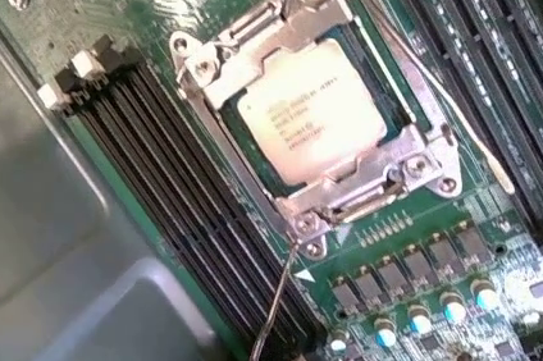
[request] how wide the cpu at 313,114 is in cm? Return JSON.
[reply] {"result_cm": 4.2}
